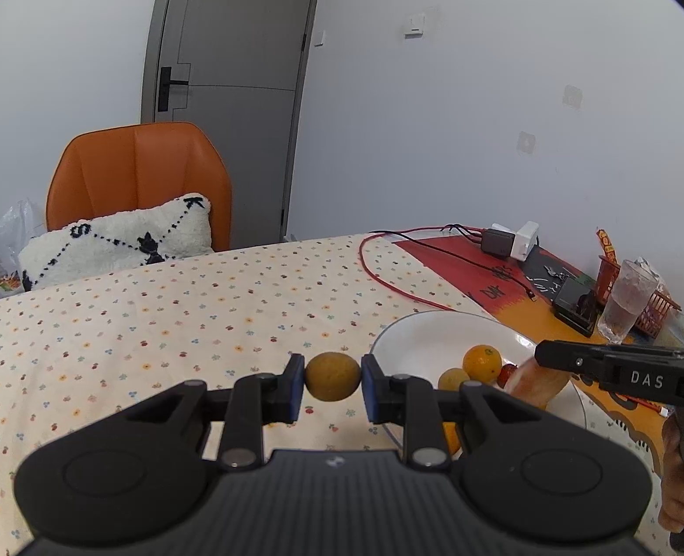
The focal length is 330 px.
quick q: point x=463, y=213 under 2000 mm from the cam? Return a boolean. true
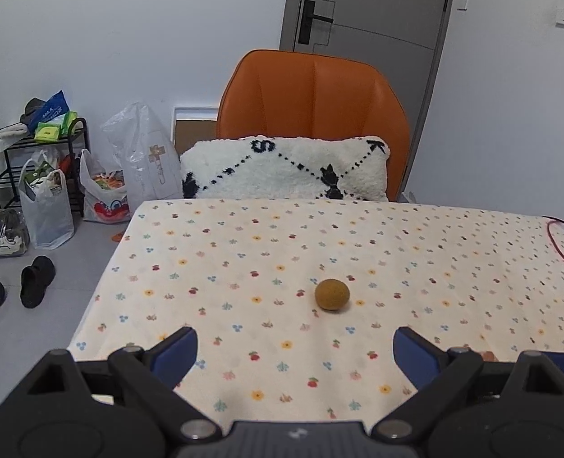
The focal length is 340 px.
quick q: point x=312, y=387 under 100 mm from the cam? Return a boolean. false
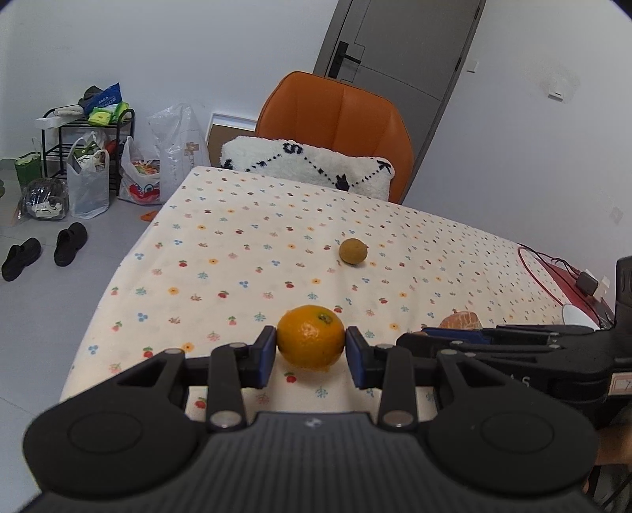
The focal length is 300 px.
quick q: point x=194, y=454 under 87 mm from the cam? Return a boolean. true
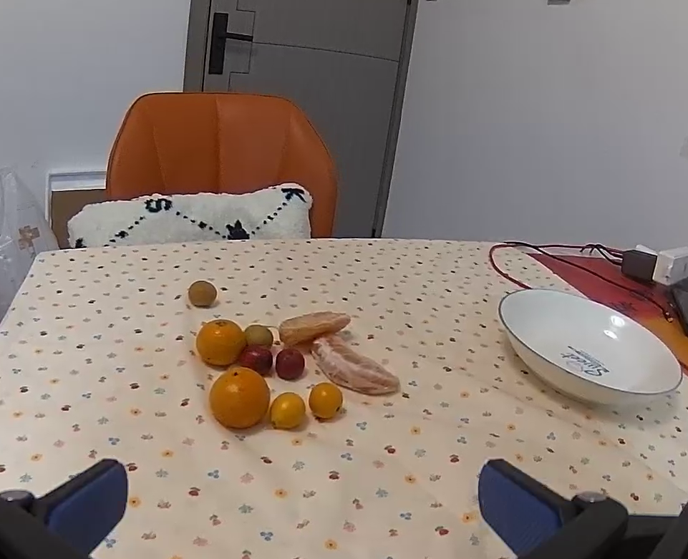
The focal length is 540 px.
quick q: point x=25, y=128 under 4000 mm from the cam? Return a boolean. true
